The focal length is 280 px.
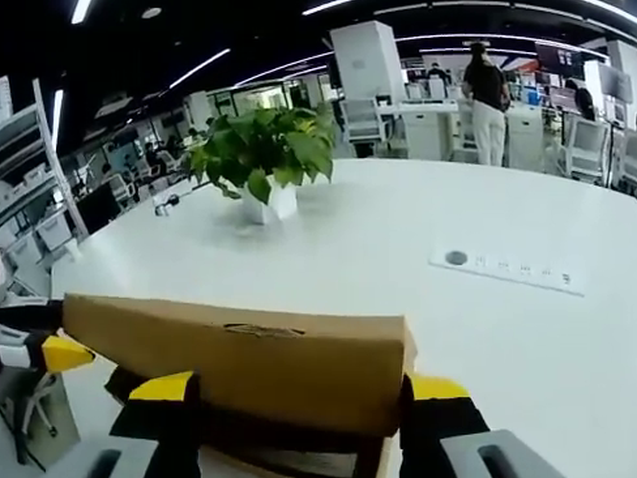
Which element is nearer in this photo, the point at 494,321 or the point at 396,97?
the point at 494,321

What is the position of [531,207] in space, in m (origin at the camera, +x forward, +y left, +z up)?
(0.518, -0.520, 0.086)

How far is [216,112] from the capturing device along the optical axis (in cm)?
570.6

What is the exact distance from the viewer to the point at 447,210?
57.5cm

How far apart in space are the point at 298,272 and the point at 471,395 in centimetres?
34.7

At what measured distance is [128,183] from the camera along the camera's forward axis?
15.291 ft

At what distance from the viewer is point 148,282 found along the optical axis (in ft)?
1.85

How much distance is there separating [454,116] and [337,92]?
3.19 meters

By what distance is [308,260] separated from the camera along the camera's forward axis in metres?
0.51

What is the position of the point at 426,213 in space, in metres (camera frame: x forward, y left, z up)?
(0.585, -0.242, 0.059)

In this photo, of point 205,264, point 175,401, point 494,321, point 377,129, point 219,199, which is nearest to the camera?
point 175,401

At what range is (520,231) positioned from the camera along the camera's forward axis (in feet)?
1.47

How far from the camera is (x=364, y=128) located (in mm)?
3051

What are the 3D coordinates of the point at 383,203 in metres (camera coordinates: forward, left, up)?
(0.668, -0.161, 0.090)

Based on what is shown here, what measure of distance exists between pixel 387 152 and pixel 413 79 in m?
3.22

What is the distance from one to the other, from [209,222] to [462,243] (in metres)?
0.70

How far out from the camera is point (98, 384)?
0.30 m

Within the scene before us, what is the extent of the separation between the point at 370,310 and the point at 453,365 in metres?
0.14

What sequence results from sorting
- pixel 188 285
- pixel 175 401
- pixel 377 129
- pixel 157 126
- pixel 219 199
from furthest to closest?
pixel 157 126 > pixel 377 129 > pixel 219 199 > pixel 188 285 > pixel 175 401

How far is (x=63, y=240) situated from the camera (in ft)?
4.73

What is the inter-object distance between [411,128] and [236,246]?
2.80 meters

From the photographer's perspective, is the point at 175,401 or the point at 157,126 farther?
the point at 157,126
